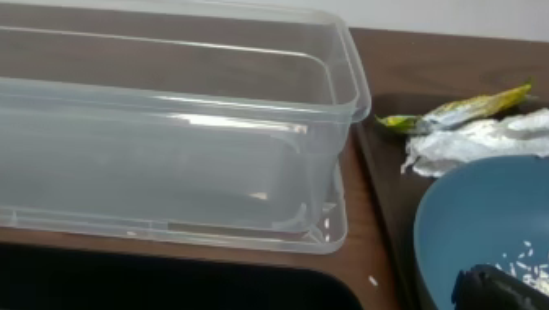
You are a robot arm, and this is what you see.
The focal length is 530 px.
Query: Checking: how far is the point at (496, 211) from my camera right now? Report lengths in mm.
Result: roughly 348 millimeters
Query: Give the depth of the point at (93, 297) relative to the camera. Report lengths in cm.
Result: roughly 26.9 centimeters
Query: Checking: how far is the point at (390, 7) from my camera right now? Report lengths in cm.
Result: roughly 60.8 centimeters
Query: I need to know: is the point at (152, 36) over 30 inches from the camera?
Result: no
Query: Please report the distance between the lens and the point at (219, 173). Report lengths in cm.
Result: roughly 30.4 centimeters
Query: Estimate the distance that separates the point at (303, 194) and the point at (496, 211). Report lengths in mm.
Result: roughly 124 millimeters
